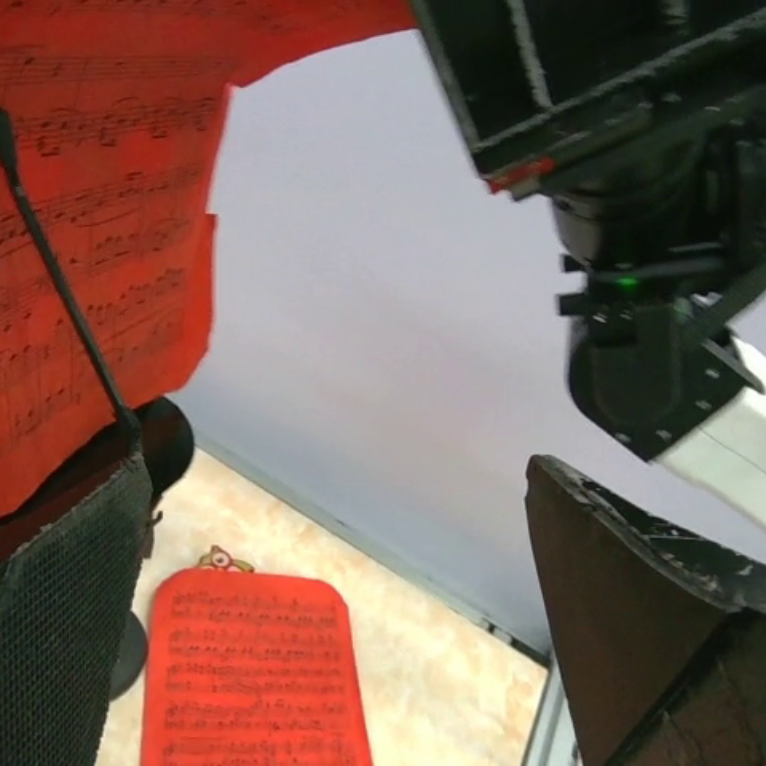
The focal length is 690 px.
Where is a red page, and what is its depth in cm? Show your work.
Pixel: (249, 685)
Edge pixels: (149, 667), (355, 667)
Apparent size = 355 - 149 = 206 px
True size: about 20.5 cm
Distance = focal length * true size / apparent size = 690 * 20.5 / 206 = 68.7 cm
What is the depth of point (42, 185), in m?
0.17
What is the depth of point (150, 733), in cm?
59.8
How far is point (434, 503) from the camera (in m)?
0.85
